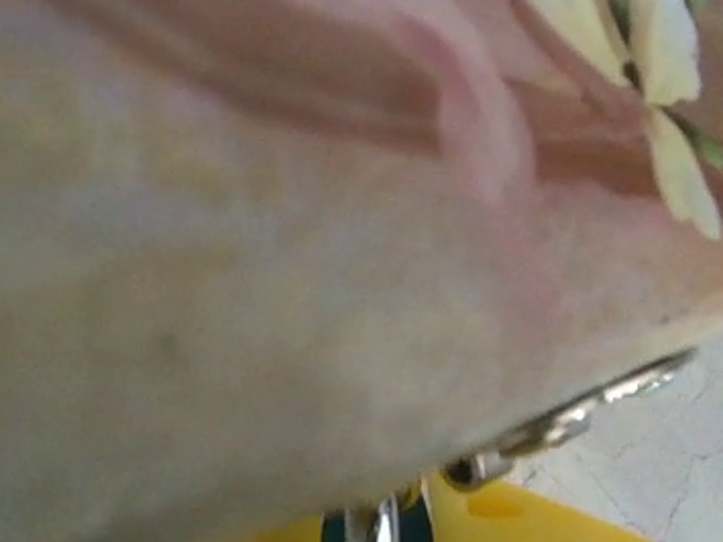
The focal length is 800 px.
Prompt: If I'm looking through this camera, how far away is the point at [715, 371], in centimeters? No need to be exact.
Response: 25 cm

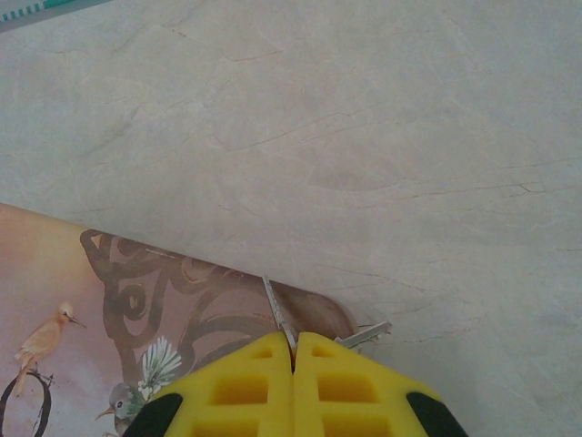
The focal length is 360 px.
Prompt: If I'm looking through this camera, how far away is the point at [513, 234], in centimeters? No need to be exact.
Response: 17 cm

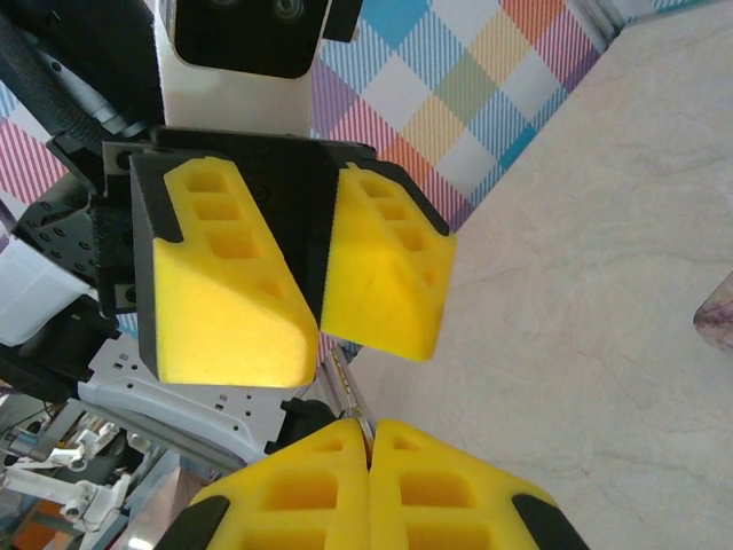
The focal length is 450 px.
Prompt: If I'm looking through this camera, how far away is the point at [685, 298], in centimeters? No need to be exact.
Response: 38 cm

